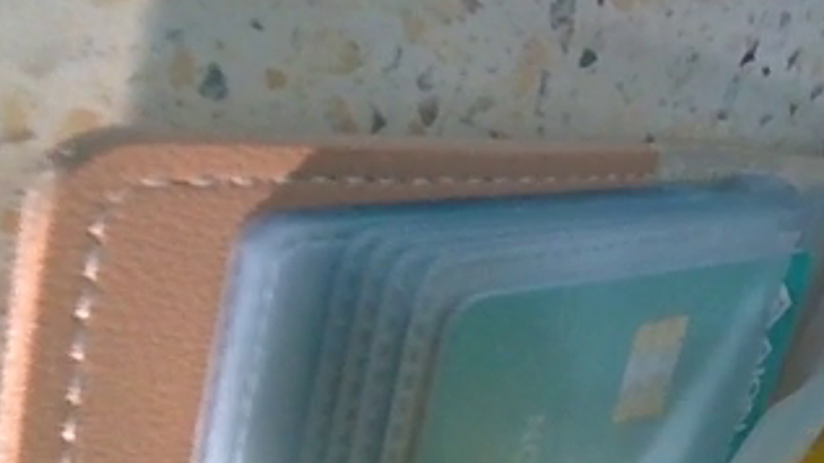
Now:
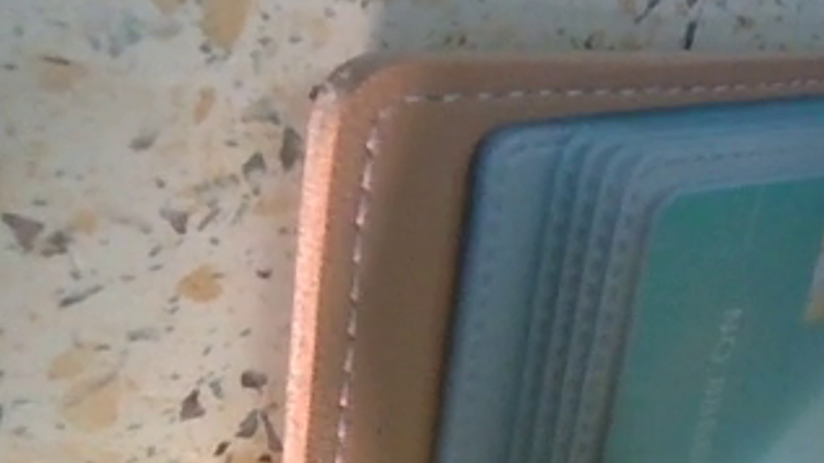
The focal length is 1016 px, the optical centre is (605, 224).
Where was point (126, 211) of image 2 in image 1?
out of view
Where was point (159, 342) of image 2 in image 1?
out of view
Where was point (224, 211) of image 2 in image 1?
out of view
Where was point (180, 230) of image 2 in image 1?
out of view
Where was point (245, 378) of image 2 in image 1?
out of view
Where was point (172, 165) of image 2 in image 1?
out of view
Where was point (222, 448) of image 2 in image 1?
out of view
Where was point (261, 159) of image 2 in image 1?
out of view
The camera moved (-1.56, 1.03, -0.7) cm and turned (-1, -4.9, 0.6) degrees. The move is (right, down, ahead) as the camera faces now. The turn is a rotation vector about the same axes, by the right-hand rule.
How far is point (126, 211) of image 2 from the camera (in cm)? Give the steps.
Same point in image 1: out of view, so can't triangulate
Depth by eye ≈ 6.6 cm
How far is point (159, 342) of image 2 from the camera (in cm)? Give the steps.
Same point in image 1: out of view, so can't triangulate
Depth by eye ≈ 7.1 cm
